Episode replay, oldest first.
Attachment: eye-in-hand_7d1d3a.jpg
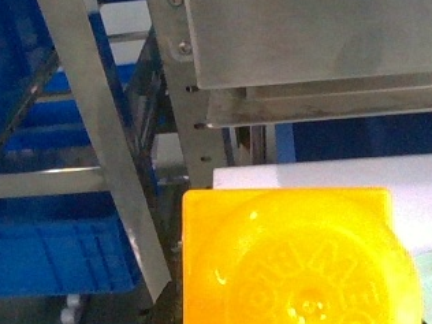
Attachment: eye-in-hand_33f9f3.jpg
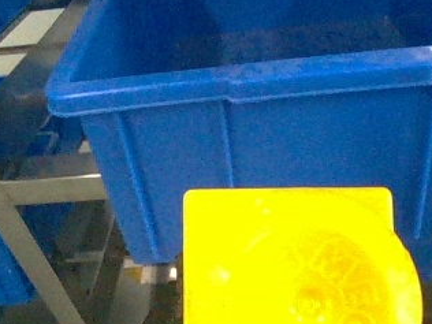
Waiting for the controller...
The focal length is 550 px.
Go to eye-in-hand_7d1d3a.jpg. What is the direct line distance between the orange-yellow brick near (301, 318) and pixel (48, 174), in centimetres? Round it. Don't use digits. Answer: Fifty-six centimetres
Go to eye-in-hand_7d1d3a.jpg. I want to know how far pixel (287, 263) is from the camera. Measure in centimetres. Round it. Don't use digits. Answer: Seven centimetres
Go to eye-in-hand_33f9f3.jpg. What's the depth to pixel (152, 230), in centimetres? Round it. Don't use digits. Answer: Forty-one centimetres
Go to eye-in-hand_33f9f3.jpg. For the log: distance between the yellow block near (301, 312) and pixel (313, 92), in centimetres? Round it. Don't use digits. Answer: Twenty-seven centimetres
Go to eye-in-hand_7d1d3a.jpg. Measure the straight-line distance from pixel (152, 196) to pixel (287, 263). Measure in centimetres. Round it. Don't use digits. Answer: Fifty-eight centimetres
